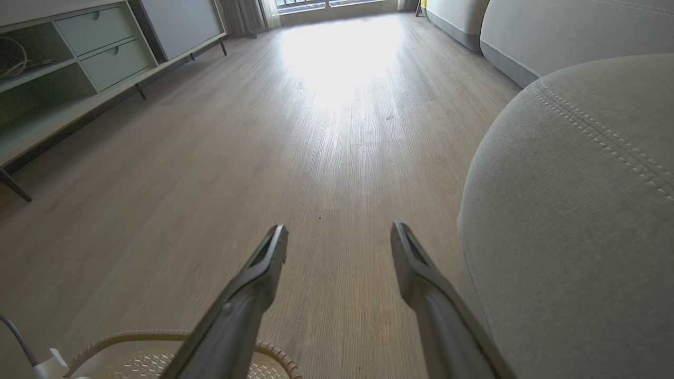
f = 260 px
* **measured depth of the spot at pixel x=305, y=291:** 482 mm
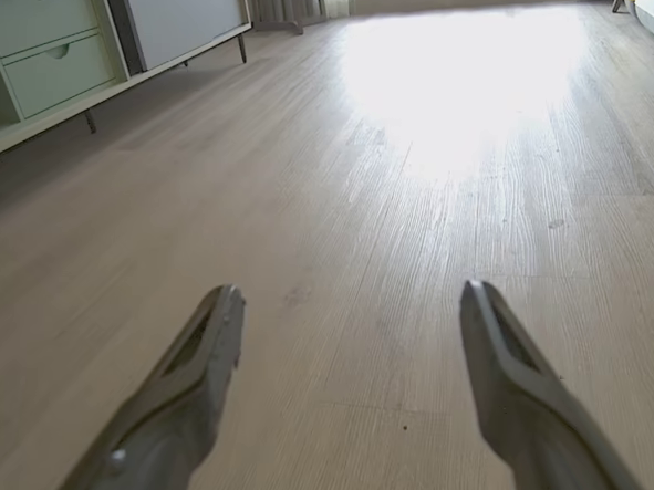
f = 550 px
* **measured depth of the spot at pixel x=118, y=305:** 962 mm
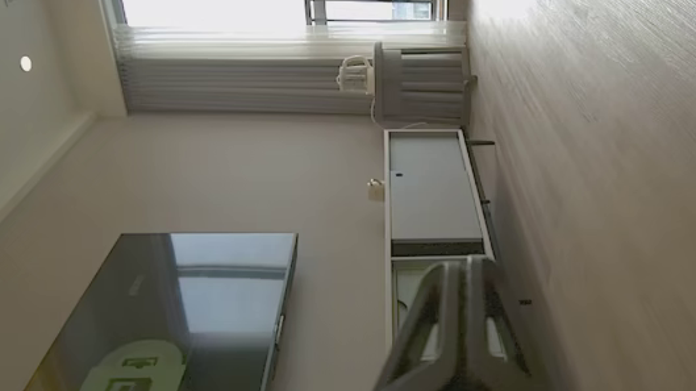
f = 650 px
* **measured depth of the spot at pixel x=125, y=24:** 4277 mm
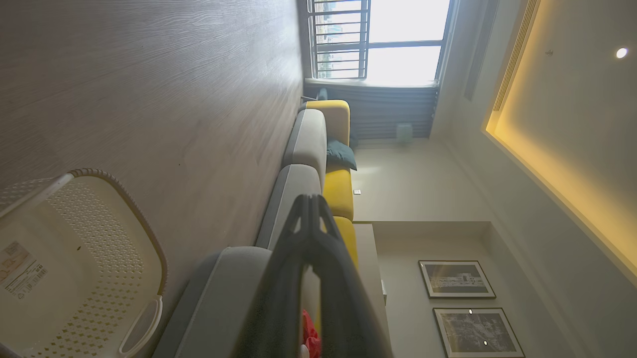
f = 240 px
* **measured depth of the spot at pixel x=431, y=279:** 2391 mm
